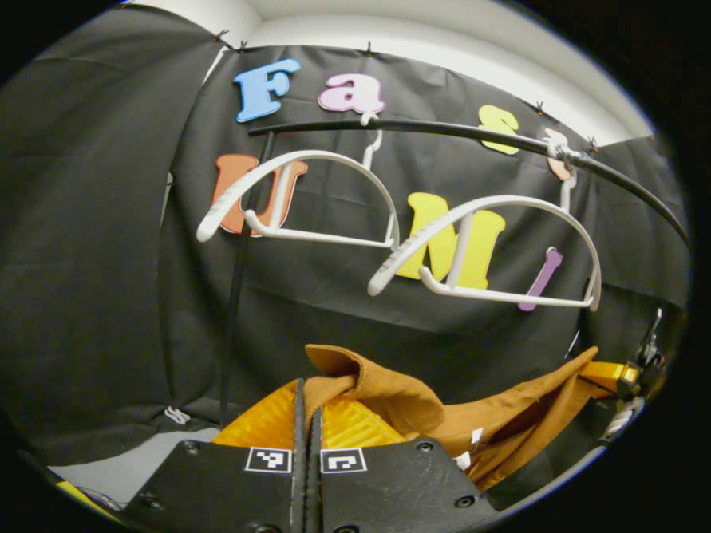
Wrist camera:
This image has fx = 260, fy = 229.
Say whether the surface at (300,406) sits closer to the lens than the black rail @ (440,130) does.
Yep.
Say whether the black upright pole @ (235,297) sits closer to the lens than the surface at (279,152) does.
Yep.
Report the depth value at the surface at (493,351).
79.4 cm.
